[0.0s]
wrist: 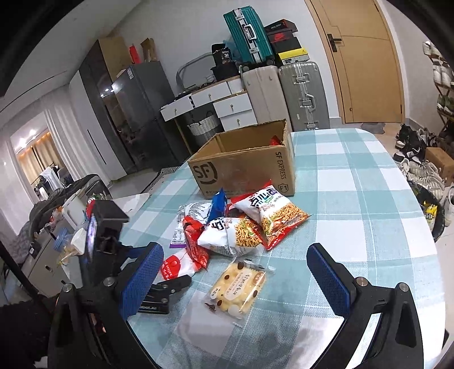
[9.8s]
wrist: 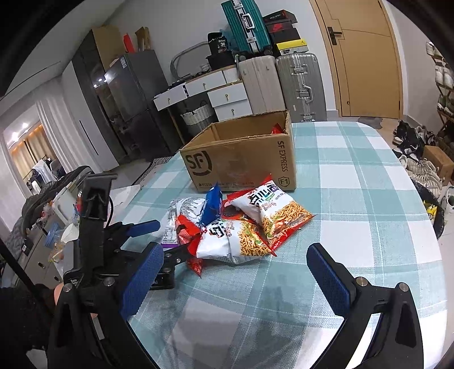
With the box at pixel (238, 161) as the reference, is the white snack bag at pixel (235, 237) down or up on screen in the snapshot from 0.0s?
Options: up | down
down
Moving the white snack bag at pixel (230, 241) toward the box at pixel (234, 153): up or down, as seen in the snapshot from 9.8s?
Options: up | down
up
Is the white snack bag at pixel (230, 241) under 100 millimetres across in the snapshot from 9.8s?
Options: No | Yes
Yes
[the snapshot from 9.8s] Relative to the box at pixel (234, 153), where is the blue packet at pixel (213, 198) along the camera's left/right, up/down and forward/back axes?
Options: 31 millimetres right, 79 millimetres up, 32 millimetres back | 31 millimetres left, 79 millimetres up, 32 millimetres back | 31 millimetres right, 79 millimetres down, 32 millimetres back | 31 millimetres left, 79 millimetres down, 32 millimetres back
31 millimetres left, 79 millimetres down, 32 millimetres back
